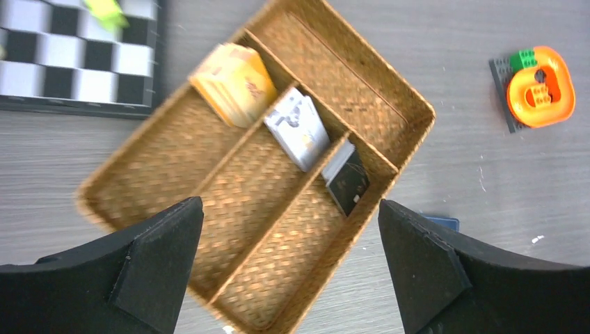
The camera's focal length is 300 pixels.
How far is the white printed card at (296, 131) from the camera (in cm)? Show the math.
True size ≈ 5.8 cm
Edges: (280, 144), (318, 116)
Size in pixels = sqrt((318 - 280)^2 + (144 - 116)^2) = 47 px
Distance from the camera = focal length * true size / size in pixels = 300 * 5.8 / 47 = 37.0 cm
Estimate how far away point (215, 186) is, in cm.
36.5
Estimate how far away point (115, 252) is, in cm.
7.9
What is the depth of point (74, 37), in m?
0.335
